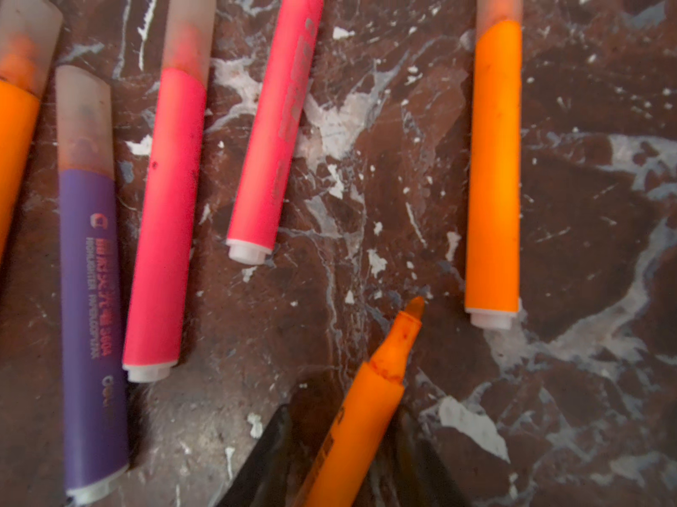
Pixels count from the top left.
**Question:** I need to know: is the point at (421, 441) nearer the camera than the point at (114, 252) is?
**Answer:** yes

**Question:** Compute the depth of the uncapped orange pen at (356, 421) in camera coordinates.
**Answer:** around 8.5 cm

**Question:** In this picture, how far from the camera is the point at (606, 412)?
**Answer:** around 9.6 cm

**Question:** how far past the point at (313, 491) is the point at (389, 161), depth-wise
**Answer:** around 2.5 cm

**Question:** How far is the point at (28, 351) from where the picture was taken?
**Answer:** around 10.3 cm

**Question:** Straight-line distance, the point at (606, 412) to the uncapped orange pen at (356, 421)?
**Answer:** around 8.6 cm

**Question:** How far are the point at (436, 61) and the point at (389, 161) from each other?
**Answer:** around 4.3 cm

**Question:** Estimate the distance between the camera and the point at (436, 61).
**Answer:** around 11.3 cm

